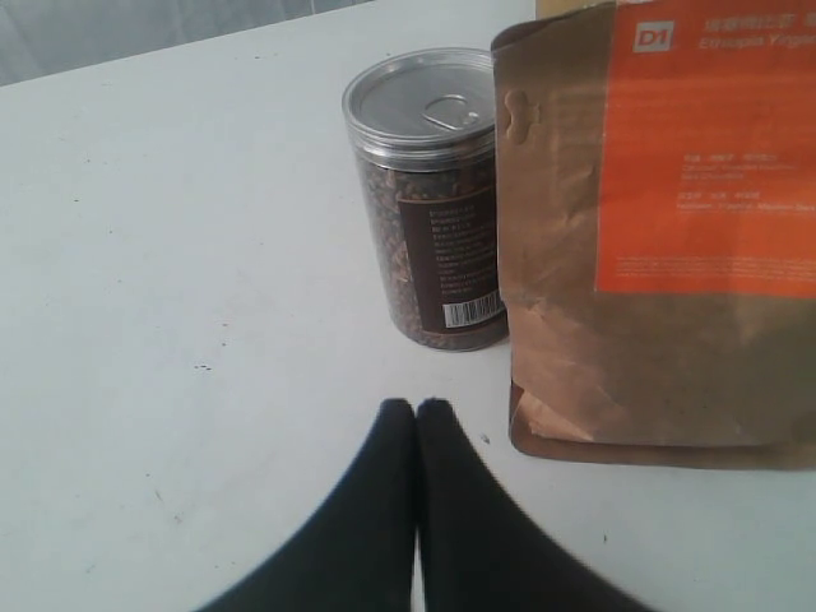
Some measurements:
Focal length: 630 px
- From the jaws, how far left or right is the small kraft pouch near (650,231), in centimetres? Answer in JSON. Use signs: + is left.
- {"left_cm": -7.2}
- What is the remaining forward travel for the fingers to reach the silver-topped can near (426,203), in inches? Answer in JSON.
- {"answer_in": 5.4}
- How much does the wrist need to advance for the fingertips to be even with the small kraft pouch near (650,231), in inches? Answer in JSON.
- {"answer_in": 3.2}
